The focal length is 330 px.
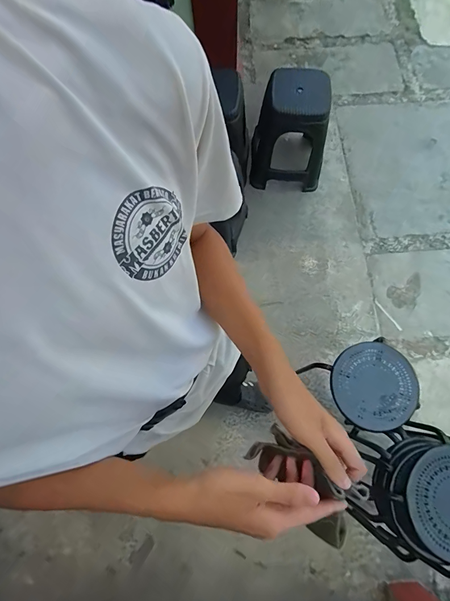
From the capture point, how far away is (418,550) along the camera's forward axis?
88.7 cm

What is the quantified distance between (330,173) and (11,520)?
7.404 ft

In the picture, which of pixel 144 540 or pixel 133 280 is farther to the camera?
pixel 144 540

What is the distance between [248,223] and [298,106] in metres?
0.606

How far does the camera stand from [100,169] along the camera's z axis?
205 millimetres

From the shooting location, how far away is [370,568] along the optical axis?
1303mm

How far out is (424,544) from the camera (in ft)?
2.792

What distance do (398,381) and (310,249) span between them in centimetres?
86.2

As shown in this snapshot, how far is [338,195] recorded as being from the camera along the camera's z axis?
1.834 metres

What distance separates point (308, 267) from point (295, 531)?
119.2cm

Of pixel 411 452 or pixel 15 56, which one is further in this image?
pixel 411 452

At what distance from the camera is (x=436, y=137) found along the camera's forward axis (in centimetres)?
211.1

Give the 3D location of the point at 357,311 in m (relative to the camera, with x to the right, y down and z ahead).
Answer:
(0.650, 0.055, 1.618)

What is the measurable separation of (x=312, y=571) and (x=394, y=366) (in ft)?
2.946

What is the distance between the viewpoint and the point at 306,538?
4.439 ft

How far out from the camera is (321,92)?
148.3cm

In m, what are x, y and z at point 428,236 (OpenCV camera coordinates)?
(1.208, -0.379, 1.951)

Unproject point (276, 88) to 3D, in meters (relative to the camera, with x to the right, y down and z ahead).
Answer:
(0.241, -0.982, 1.526)

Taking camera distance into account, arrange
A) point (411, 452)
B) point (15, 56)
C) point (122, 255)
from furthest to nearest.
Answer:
point (411, 452) → point (122, 255) → point (15, 56)

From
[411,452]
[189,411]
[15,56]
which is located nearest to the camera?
[15,56]

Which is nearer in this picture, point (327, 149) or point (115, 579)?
point (115, 579)

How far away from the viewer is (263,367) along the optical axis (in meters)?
0.387

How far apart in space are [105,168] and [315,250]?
1648 millimetres
